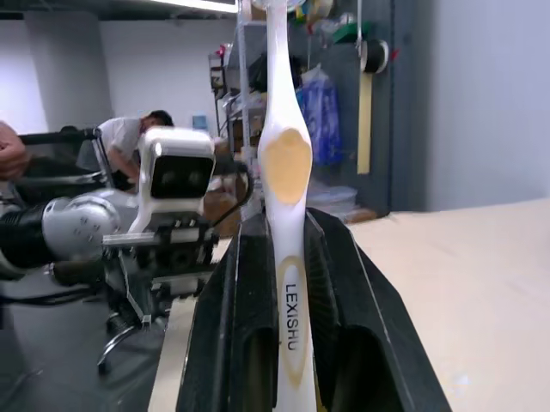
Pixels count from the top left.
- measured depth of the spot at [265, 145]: 9.0 cm.
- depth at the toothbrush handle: 8.9 cm.
